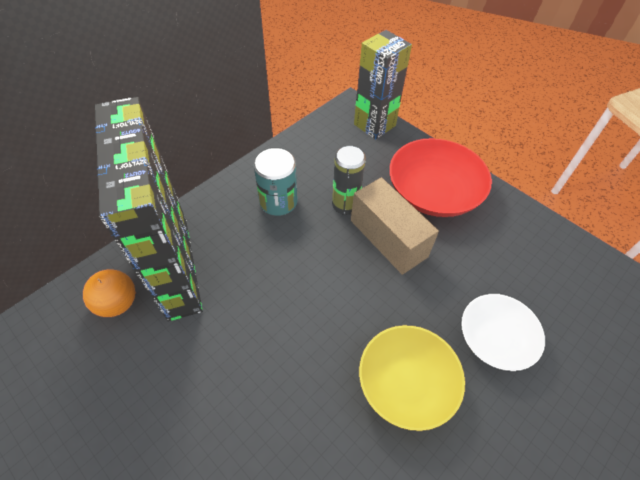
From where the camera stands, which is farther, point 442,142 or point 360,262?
point 442,142

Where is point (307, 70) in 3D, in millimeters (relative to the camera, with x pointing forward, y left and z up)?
(2322, 66, 891)

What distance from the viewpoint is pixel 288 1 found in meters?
2.715

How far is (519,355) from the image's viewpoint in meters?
0.688

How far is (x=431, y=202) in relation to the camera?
86.6cm

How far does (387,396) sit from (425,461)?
98mm

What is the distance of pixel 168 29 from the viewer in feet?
3.306

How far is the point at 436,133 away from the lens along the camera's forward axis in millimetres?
2061

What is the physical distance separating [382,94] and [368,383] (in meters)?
0.548

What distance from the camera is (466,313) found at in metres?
0.704

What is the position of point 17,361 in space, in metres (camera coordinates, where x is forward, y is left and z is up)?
(0.680, 0.465, -0.187)

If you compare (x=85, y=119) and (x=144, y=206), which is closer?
(x=144, y=206)

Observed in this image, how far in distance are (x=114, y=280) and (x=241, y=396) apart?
26.6 cm

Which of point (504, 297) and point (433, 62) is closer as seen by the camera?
point (504, 297)

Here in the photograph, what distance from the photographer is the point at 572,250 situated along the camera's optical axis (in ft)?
2.661

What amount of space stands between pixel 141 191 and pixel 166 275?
5.92 inches

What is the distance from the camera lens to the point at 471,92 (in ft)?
7.340
